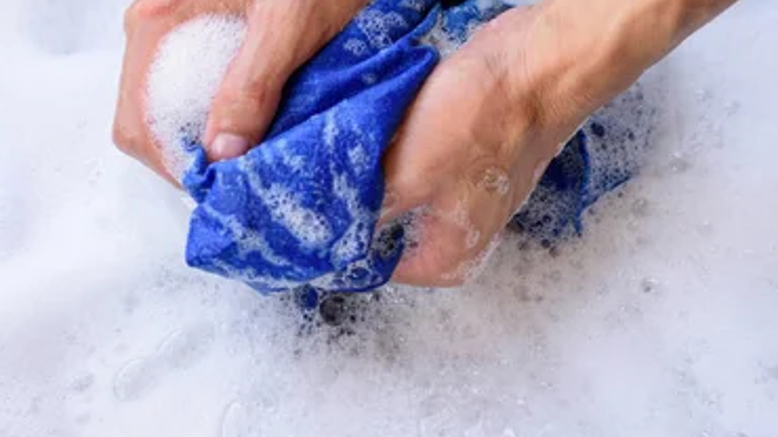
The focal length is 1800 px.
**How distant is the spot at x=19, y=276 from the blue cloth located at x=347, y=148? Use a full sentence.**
A string stretched from the blue cloth located at x=347, y=148 to the spot at x=19, y=276 would measure 24.5 cm.

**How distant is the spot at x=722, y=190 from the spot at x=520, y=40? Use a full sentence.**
A string stretched from the spot at x=520, y=40 to the spot at x=722, y=190 would measure 22.7 cm.

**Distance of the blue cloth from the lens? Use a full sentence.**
The camera sees the blue cloth at a depth of 82.3 cm.

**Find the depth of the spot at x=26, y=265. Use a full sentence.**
Looking through the camera, the spot at x=26, y=265 is about 99.8 cm away.

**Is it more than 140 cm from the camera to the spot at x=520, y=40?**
no

